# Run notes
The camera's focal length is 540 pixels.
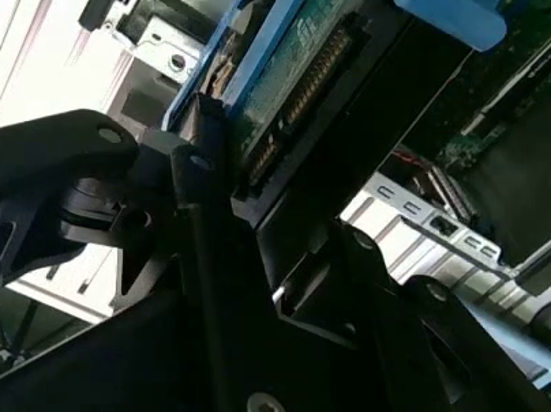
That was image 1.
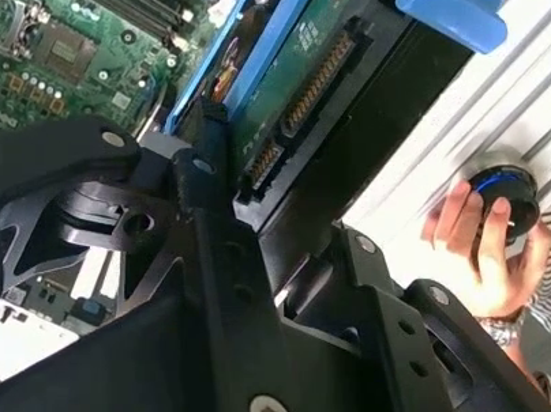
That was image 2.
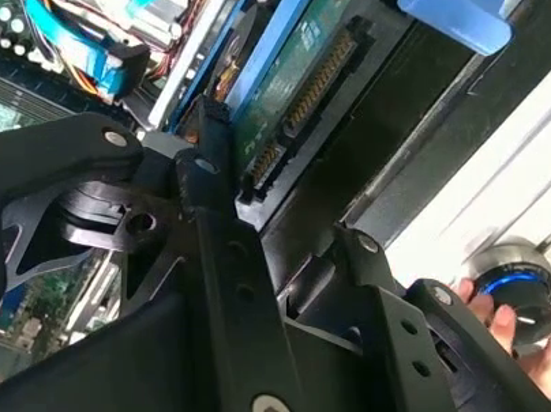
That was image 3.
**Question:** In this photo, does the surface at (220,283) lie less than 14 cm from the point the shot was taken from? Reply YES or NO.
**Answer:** YES

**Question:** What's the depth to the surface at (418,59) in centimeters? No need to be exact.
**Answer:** approximately 12 cm

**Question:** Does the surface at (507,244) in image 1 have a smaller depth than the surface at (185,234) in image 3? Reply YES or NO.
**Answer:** NO

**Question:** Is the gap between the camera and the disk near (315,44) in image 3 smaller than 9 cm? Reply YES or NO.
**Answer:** NO

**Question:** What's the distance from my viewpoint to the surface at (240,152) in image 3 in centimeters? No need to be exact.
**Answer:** approximately 14 cm

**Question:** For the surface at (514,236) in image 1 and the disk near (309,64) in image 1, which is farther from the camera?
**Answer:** the surface at (514,236) in image 1

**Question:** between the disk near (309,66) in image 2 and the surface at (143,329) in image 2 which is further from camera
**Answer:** the disk near (309,66) in image 2

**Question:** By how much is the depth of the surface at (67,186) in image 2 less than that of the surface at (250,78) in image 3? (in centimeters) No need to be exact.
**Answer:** 6 cm

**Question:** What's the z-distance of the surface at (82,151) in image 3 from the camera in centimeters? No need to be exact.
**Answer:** approximately 10 cm

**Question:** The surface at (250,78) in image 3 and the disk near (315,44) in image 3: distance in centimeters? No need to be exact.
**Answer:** approximately 3 cm

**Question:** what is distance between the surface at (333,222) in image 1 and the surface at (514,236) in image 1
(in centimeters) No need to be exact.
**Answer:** approximately 35 cm

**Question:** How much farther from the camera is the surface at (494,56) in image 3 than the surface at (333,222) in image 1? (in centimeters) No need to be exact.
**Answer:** 5 cm

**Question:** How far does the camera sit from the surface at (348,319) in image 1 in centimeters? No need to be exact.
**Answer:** approximately 10 cm

